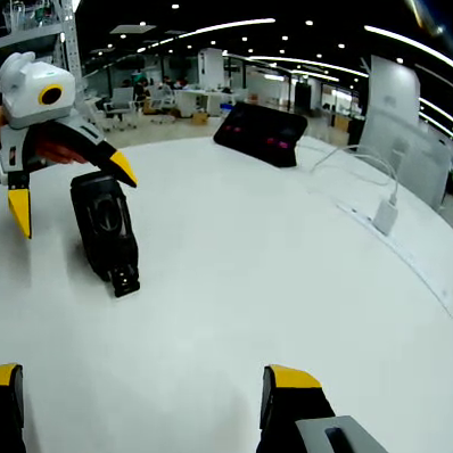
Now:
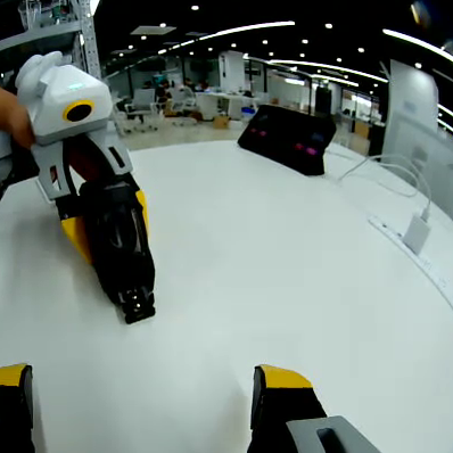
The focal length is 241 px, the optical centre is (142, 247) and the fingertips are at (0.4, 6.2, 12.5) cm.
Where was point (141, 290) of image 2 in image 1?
[127, 268]
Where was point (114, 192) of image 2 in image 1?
[102, 184]
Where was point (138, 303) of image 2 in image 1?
[125, 278]
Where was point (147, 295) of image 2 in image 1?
[132, 272]
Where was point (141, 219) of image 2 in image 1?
[125, 206]
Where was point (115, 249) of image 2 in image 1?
[104, 232]
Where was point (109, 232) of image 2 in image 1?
[99, 218]
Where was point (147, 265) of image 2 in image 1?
[132, 247]
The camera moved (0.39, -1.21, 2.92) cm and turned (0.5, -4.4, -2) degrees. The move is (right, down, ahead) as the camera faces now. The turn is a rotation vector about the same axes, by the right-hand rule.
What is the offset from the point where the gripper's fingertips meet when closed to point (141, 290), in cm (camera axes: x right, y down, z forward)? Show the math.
Match in image 1: (127, 268)
Lens distortion: small
With the camera's turn undone = (127, 268) rotated by (-0.5, 4.4, 2) degrees = (145, 270)
Disparity in y = 270 - 290 = -20 px
Pixels from centre = 270 - 247 = 23 px
Depth = (focal length * move down - pixels from centre * move ahead) / disparity = (241 * (-1.21) - 23 * 2.92) / (-20) = (-291.61 - 67.16) / (-20) = -358.77 / (-20) = 17.9 cm
Right of the camera = (x - centre x) * depth / focal length = (141 - 142) * 17.9 / 241 = -0.1 cm
Down from the camera = (y - centre y) * depth / focal length = (290 - 247) * 17.9 / 241 = 3.2 cm
From the fingertips = (right, down, depth) - fingertips = (-0.1, 3.2, 17.9) - (0.4, 6.2, 12.5) = (-0.5, -3.0, 5.4) cm
If I closed now, would that point be between the fingertips? no
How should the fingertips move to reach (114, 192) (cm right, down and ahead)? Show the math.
Match in image 1: (102, 184)
Lens distortion: small
With the camera's turn undone = (102, 184) rotated by (-0.5, 4.4, 2) degrees = (123, 186)
Disparity in x = 123 - 114 = 9 px, too small to triangulate
Depth by eye: about 18.5 cm
Right of the camera = (x - centre x) * depth / focal length = (114 - 142) * 18.5 / 241 = -2.1 cm
Down from the camera = (y - centre y) * depth / focal length = (192 - 247) * 18.5 / 241 = -4.2 cm
From the fingertips = (right, down, depth) - fingertips = (-2.1, -4.2, 18.5) - (0.4, 6.2, 12.5) = (-2.5, -10.4, 6.0) cm
If I closed now, would that point be between the fingertips? no
